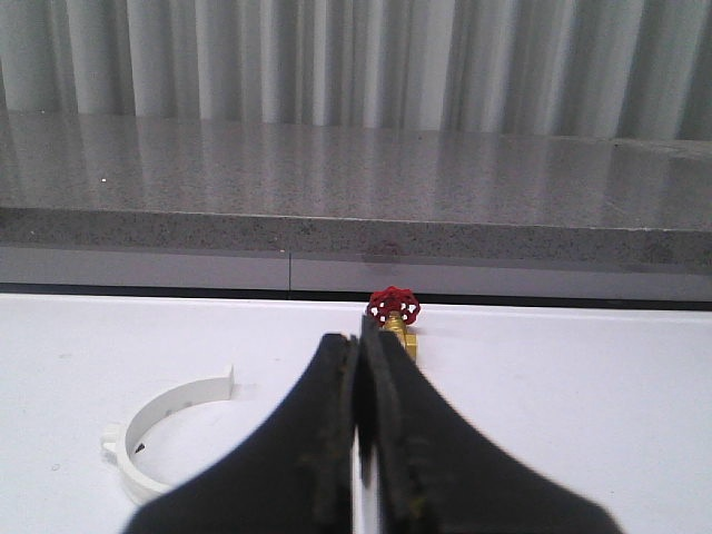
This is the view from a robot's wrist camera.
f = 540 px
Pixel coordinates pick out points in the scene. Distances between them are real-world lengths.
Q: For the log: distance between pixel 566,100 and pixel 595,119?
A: 2.8 inches
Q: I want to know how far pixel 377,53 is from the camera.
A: 40.4 inches
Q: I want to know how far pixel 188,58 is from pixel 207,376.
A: 30.3 inches
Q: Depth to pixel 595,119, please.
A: 43.5 inches
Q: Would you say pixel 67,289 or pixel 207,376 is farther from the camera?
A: Pixel 67,289
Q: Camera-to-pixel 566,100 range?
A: 43.2 inches
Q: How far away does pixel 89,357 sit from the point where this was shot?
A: 19.0 inches
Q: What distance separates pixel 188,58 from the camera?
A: 40.5 inches
